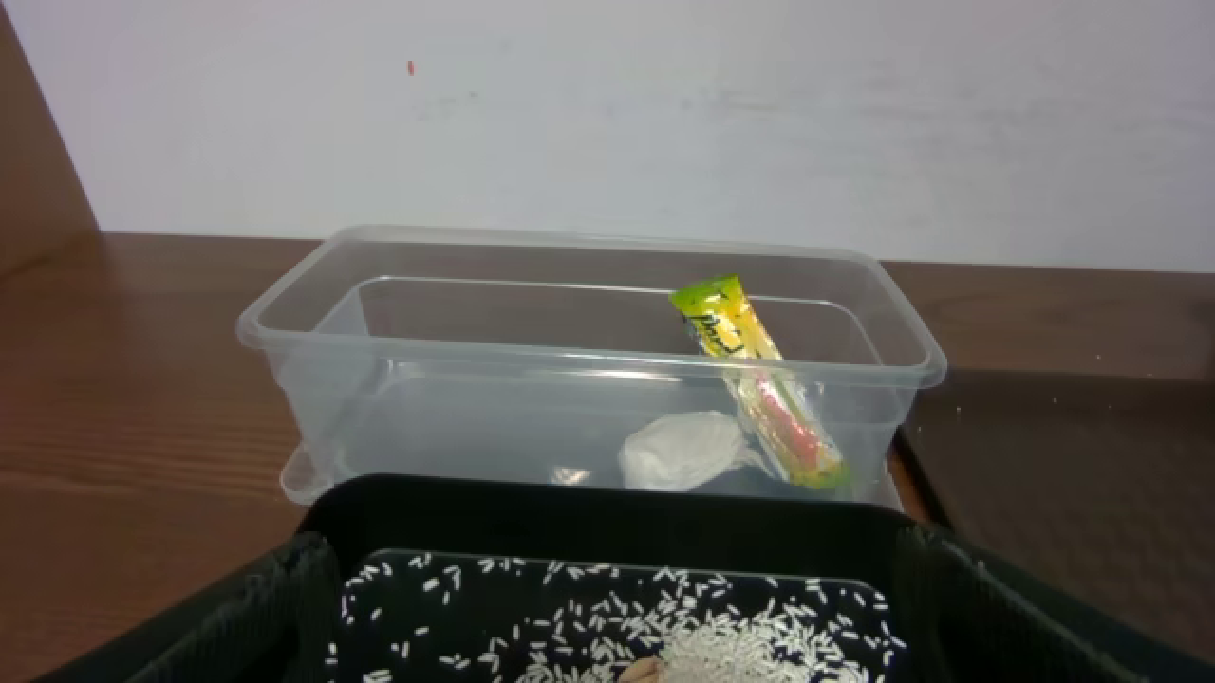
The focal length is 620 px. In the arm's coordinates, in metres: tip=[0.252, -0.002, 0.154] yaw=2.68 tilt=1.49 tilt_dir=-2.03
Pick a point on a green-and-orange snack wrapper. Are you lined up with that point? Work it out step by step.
Green-and-orange snack wrapper: pixel (710, 302)
Where the gripper would land if it went straight down: below the image
Offset right in the image: about 0.058 m
Offset up in the image: about 0.240 m
Image right, in the arm's axes = (cos(yaw), sin(yaw)) = (cos(2.68), sin(2.68)) = (-0.895, 0.445)
Image up, in the arm's axes = (-sin(yaw), cos(yaw)) = (-0.445, -0.895)
Move = offset right * image right + offset up * image up = 0.058 * (-0.895, 0.445) + 0.240 * (-0.445, -0.895) = (-0.159, -0.189) m
Goal = tip + move = (0.252, -0.002) + (-0.159, -0.189) = (0.093, -0.191) m
Length of the move = sqrt((-0.159)^2 + (-0.189)^2) = 0.247 m
Lined up (within 0.02 m)? 0.247 >= 0.02, so no
